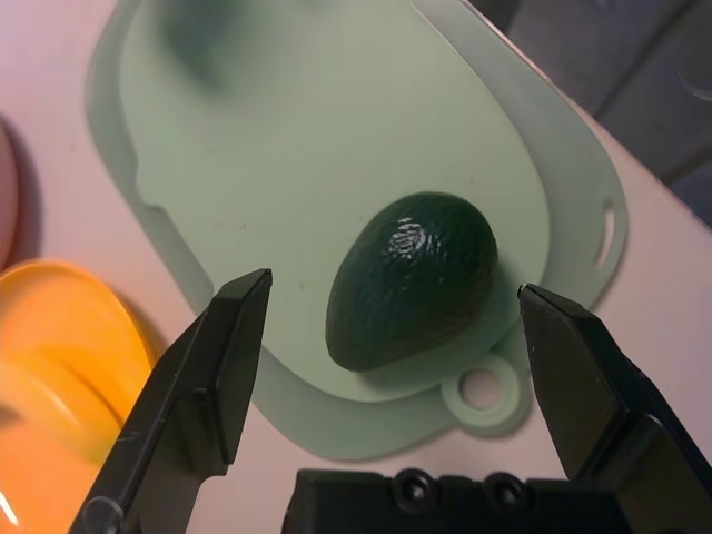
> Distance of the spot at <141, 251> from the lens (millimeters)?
292 millimeters
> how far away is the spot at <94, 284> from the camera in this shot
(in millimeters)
289 millimeters
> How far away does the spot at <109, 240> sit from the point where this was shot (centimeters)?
30.4 centimeters
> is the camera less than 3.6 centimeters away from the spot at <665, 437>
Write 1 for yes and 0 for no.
0
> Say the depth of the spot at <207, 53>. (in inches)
10.8 inches
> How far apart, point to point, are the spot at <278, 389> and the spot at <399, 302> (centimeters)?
12.6 centimeters
